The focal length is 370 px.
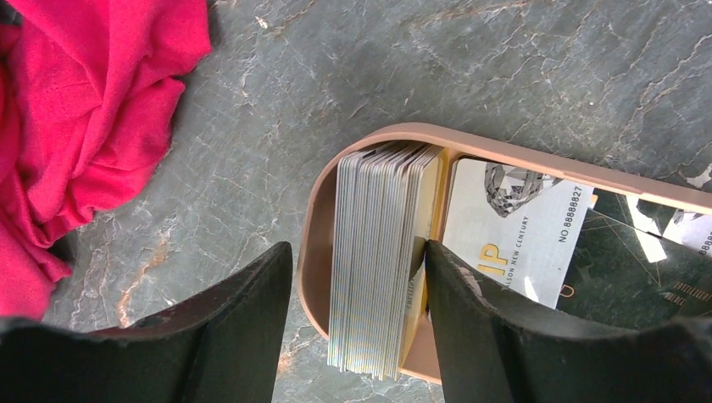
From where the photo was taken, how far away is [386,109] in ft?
0.544

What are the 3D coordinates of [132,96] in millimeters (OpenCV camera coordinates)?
(-99, -47, 163)

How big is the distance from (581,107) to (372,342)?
12.7cm

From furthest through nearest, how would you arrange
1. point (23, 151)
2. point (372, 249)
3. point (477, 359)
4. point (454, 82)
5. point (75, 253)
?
point (75, 253), point (23, 151), point (454, 82), point (372, 249), point (477, 359)

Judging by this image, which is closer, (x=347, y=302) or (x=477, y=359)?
(x=477, y=359)

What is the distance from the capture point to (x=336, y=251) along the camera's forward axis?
0.128 m

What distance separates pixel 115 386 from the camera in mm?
48

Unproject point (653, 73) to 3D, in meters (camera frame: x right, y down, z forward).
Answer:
(0.116, -0.050, 0.140)

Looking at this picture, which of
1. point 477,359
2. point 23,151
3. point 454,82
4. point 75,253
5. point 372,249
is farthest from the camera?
point 75,253

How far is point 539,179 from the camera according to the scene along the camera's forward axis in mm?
149

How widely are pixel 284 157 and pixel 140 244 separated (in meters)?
0.112

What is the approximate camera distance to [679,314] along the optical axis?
156 mm

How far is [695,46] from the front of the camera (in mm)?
135

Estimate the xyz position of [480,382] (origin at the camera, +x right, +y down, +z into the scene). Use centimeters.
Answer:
(2.7, 4.0, 7.9)

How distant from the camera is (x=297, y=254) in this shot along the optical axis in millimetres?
200

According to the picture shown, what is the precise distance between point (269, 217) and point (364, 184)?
0.094 m

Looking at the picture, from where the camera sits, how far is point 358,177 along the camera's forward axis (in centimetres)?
11.6

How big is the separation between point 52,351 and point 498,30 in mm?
164

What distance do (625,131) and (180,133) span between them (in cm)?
20.7

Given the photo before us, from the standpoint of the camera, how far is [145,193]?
20.8 centimetres

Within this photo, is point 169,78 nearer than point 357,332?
No

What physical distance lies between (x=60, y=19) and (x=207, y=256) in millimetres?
128

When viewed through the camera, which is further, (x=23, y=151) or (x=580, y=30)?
(x=23, y=151)
